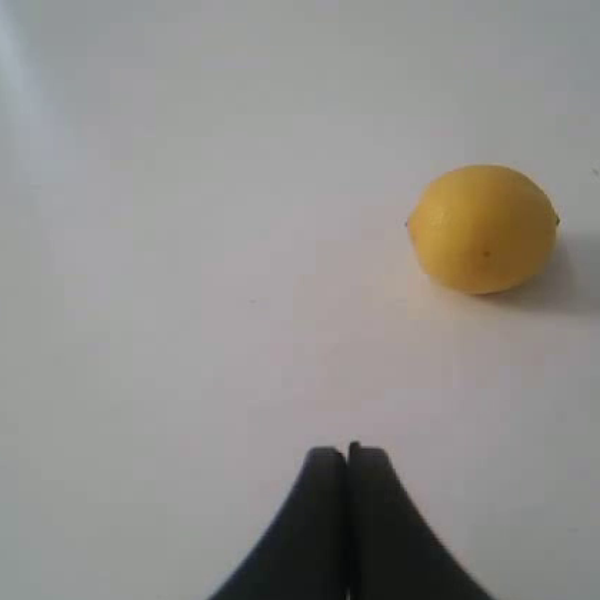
Compute the depth of the lemon at (482, 230) in camera coordinates. No need to be exact. -> approx. 28 cm
Looking at the lemon at (482, 230), how wide is it? No need to be exact. -> approx. 6 cm
